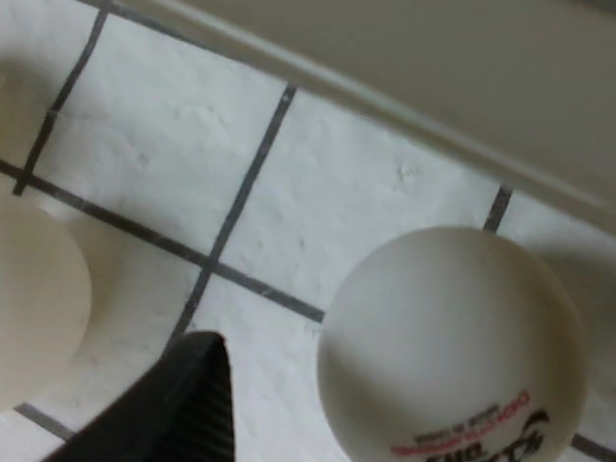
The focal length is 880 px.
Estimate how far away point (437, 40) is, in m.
0.07
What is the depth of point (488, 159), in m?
0.07
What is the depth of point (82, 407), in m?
0.17
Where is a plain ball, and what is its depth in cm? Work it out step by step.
Pixel: (452, 345)
Endpoints: (318, 363), (583, 363)
Size in the image = 583 - 318 = 265 px
Actual size ≈ 3.6 cm
Distance from the camera = focal length · actual size / size in the image = 880 · 3.6 / 265 = 12.0 cm
